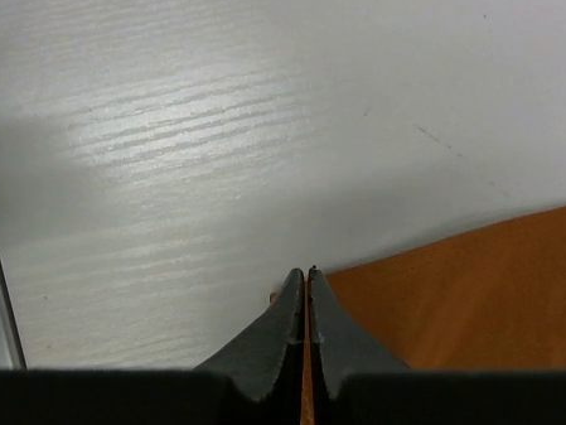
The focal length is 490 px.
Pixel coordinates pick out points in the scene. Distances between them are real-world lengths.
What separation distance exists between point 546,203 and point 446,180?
0.041 m

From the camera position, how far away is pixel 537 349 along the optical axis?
0.608 ft

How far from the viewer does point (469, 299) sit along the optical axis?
0.182 metres

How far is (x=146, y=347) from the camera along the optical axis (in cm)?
17.8

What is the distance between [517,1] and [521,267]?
10.0 centimetres

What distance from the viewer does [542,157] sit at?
18.0 cm

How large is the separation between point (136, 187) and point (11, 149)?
4.3 cm

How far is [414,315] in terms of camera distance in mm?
181

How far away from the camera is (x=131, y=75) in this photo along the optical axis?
171mm

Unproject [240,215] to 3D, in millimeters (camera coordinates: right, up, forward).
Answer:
(-15, -1, 176)

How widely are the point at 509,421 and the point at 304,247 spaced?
14.6 cm

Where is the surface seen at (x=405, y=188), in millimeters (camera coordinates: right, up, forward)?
(45, 9, 178)

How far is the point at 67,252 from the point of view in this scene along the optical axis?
6.87 inches

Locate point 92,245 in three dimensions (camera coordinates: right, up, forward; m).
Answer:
(-0.066, -0.011, 0.175)

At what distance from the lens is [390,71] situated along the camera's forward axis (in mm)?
175

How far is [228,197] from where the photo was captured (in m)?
0.176

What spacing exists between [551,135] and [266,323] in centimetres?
14.0

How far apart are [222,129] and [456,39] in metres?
0.091
